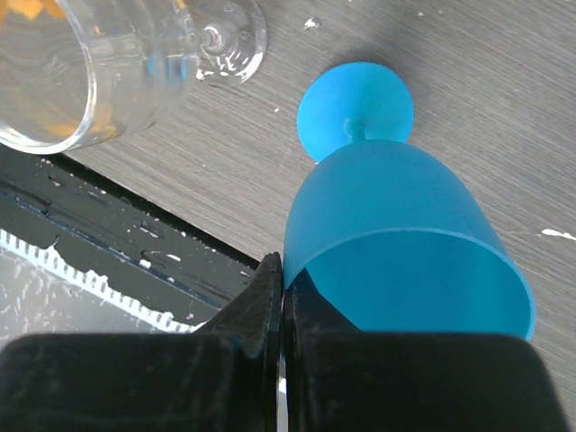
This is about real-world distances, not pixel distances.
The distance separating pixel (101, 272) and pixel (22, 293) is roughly 4.7 inches.
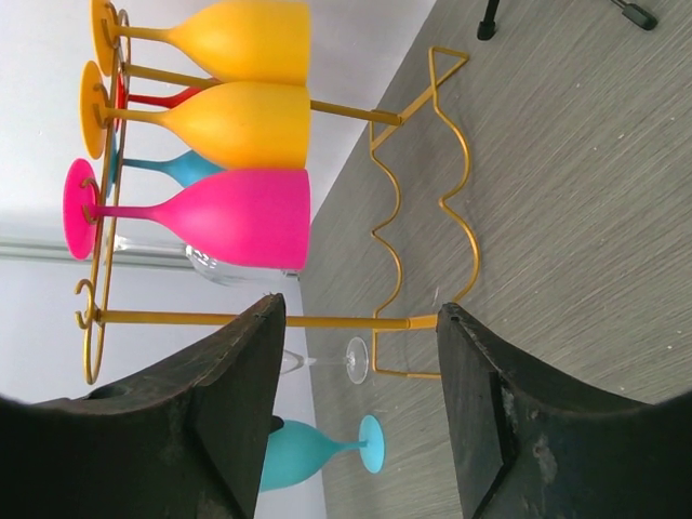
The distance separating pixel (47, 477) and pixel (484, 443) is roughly 2.9 inches.
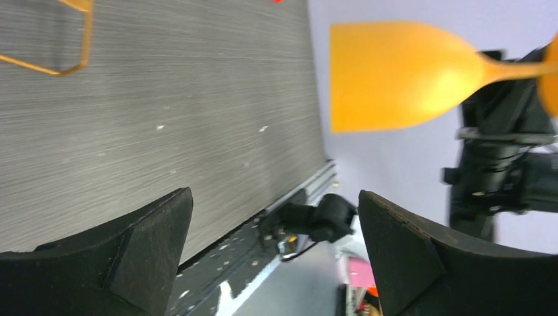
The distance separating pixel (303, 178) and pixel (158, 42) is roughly 17.5 inches.
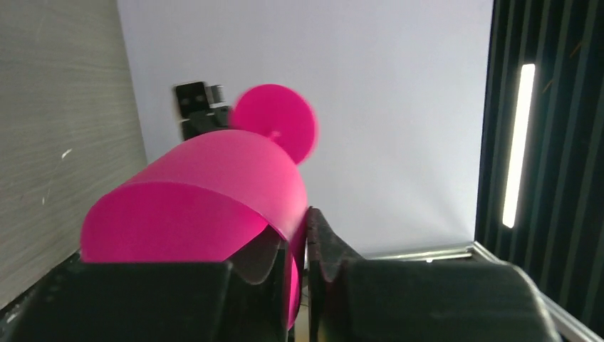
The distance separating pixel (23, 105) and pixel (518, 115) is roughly 108.1 inches.
